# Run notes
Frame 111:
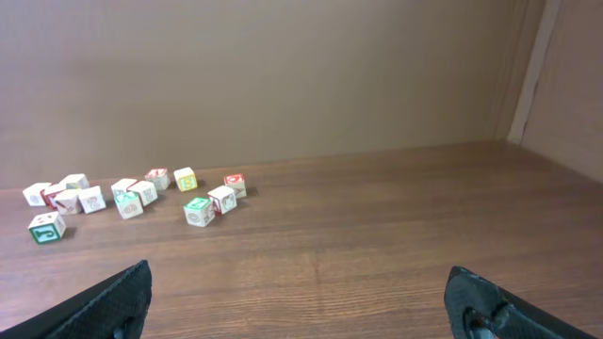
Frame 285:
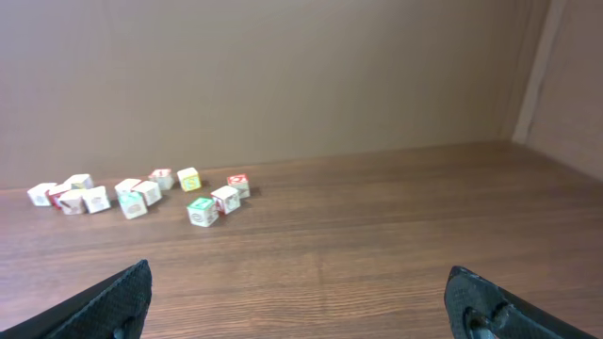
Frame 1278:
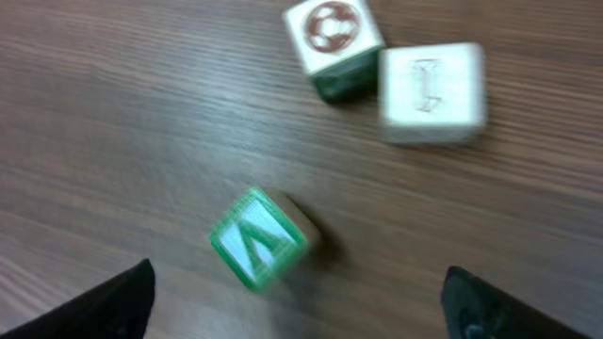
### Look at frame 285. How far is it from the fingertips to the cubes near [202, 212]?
About 14.3 inches straight-line.

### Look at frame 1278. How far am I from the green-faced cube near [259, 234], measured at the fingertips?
I estimate 1.1 inches.

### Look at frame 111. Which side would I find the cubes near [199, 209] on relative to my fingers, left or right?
Should be left.

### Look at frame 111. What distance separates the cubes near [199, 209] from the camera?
It's roughly 16.9 inches from the lens.

